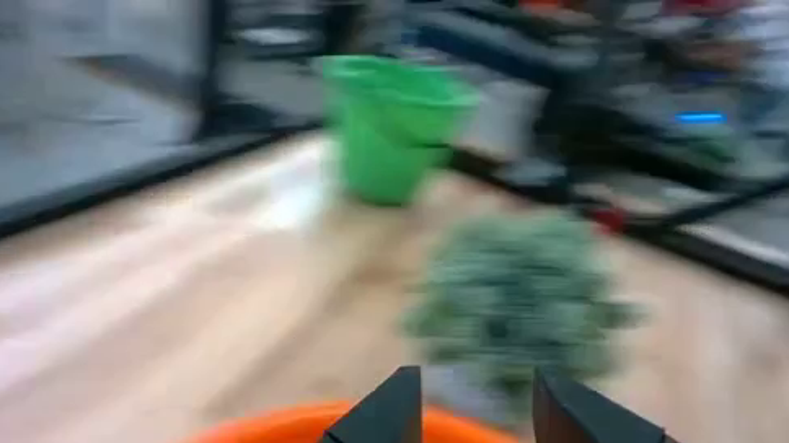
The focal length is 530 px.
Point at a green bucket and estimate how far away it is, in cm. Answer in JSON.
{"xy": [400, 103], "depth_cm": 52.1}
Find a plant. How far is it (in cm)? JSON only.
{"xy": [515, 311], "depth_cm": 29.5}
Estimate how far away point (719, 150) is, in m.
1.02
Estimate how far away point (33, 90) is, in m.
2.65
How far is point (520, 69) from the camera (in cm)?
100.6
